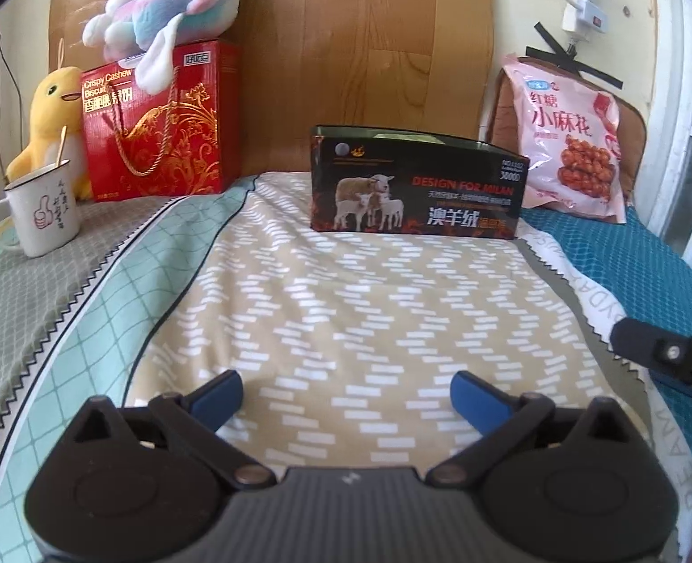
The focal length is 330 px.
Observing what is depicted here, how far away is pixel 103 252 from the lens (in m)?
0.229

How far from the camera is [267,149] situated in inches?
18.24

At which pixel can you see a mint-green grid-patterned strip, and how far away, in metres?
[118,302], 0.181 metres

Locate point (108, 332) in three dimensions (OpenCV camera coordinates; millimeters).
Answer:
(-142, 28, 161)

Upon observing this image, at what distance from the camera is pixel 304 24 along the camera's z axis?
359mm

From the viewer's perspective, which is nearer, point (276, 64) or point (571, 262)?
point (571, 262)

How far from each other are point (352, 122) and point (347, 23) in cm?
15.4

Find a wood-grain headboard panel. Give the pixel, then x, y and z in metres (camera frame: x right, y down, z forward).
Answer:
[320, 56], at (-0.036, -0.313, 0.388)

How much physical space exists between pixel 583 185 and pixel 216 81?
485 mm

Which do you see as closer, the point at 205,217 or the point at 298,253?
the point at 298,253

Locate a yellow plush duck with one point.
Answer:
(47,119)

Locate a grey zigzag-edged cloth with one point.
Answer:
[25,284]

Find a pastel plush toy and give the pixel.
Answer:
(163, 16)

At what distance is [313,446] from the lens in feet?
0.409

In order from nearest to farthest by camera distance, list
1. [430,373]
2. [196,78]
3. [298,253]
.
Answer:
[430,373] → [298,253] → [196,78]

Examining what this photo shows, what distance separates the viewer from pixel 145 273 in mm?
206

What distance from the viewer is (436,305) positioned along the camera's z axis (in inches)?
8.20

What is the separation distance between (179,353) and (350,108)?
41.2cm

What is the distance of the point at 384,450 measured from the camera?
125 mm

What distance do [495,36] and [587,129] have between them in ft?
0.639

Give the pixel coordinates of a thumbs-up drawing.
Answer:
[40,212]

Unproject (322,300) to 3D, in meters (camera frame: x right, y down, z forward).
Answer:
(-0.014, 0.012, 0.206)

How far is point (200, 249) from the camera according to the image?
25.6 centimetres
